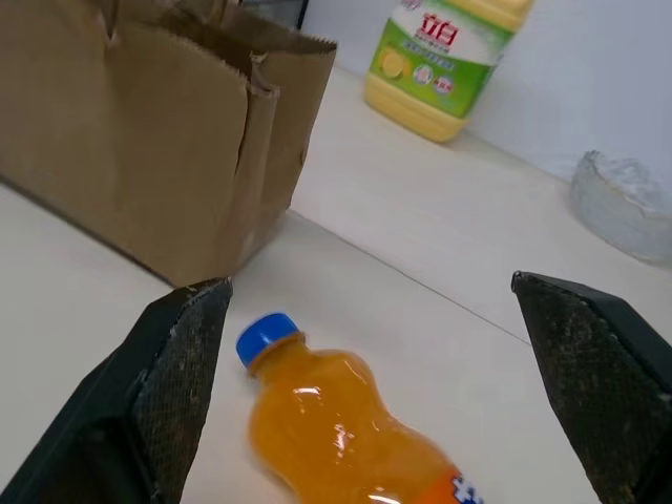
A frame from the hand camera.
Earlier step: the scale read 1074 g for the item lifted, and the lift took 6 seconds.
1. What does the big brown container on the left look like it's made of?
Brown paper or cardboard
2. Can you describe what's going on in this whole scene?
Two dark gripper fingers reach over a white surface where an orange bottle with a blue cap is lying down. Behind it are a brown open-topped container on the left, a yellow bottle with a green and white label, and a clear, crinkled item on the right.
3. Relative to the camera, is pixel x=442, y=120 nearer than the small orange soda bottle located at x=336, y=429? Reply YES or NO.
NO
4. Determine whether the bag located at x=158, y=135 is located at a distance greater than 20 inches from the camera. Reply YES or NO.
NO
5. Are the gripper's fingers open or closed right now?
The gripper is open, with its two dark fingers spread wide apart.
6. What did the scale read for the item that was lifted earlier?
The scale read 1074 g.
